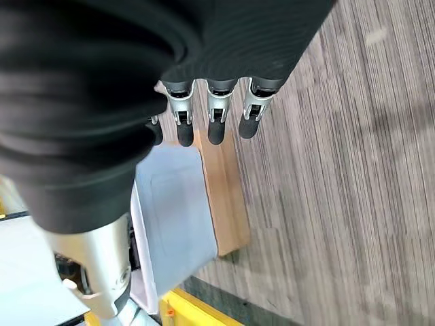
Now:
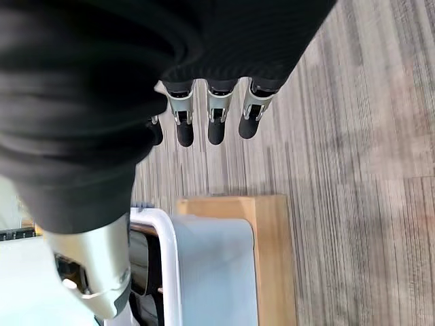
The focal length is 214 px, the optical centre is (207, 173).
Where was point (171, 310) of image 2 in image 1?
hidden
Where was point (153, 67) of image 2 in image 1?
on the gripper
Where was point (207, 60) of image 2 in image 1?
on the gripper
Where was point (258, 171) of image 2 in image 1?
hidden
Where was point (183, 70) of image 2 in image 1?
on the gripper
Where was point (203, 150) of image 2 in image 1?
hidden
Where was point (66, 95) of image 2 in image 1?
on the gripper
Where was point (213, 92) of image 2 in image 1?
on the gripper
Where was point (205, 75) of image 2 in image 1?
on the gripper
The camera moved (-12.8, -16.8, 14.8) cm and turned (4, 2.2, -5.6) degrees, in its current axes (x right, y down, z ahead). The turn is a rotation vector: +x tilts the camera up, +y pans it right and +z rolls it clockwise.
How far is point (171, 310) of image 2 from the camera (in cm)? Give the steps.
Same point in image 1: hidden, so can't triangulate
Estimated depth ≈ 28.7 cm
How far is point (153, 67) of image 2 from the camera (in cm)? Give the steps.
Same point in image 1: it moves with the camera, so can't triangulate
Estimated depth ≈ 5.9 cm
